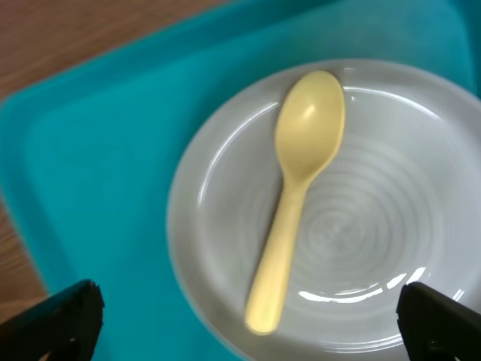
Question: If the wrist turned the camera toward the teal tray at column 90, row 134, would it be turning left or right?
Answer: left

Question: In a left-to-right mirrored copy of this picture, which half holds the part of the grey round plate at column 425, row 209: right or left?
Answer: left

